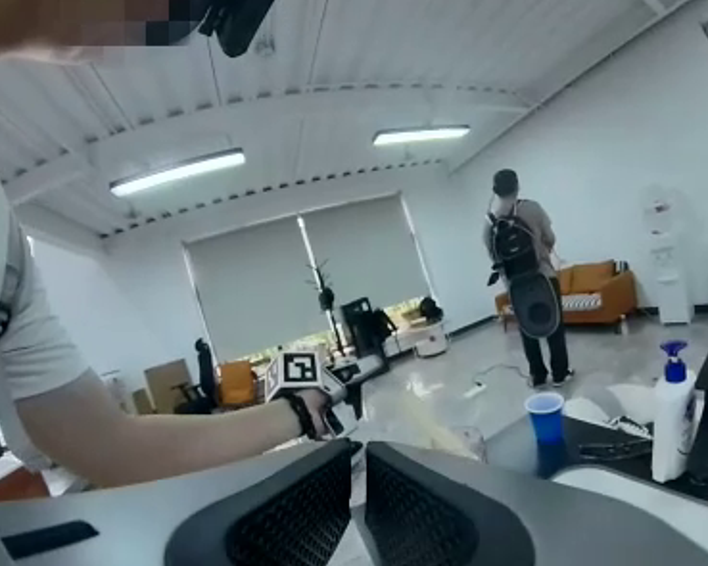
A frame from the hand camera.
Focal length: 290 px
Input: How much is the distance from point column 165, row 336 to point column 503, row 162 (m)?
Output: Close to 5.39 metres.
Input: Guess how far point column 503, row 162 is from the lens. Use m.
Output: Its depth is about 3.79 metres.
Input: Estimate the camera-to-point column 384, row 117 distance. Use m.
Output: Approximately 2.99 metres.
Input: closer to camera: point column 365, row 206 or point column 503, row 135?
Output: Going with point column 503, row 135.
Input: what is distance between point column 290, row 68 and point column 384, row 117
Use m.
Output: Around 1.37 metres, point to point.
